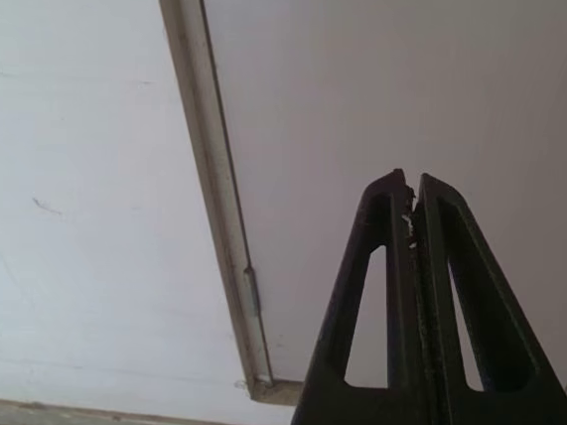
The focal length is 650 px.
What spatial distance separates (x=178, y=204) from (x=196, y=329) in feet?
0.890

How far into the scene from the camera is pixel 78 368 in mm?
1185

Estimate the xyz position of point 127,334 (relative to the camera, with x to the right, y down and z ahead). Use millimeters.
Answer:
(-248, 196, 1075)

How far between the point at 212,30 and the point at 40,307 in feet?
1.952

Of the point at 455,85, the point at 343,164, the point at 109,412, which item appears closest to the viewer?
the point at 455,85

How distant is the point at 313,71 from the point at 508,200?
28.8 centimetres

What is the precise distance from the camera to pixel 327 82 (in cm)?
70.9

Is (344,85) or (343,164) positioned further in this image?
(343,164)

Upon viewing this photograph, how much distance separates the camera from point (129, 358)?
3.702 feet

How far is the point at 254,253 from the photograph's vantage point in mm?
929

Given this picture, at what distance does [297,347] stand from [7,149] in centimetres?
52.4

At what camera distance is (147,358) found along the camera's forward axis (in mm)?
1119

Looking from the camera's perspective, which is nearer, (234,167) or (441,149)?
(441,149)

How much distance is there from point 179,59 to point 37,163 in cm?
25.9

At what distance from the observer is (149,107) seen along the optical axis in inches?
29.31

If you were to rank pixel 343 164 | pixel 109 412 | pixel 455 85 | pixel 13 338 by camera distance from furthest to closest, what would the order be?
pixel 109 412 → pixel 13 338 → pixel 343 164 → pixel 455 85

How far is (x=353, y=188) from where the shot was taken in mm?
795

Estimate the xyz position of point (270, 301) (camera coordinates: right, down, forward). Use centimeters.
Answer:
(-1.7, 13.4, 99.7)

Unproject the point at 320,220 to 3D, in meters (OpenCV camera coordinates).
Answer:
(0.051, 0.010, 0.858)

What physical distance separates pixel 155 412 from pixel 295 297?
451mm

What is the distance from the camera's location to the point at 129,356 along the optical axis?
1123 mm

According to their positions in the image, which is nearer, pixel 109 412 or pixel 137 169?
pixel 137 169

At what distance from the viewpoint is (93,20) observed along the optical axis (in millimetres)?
681
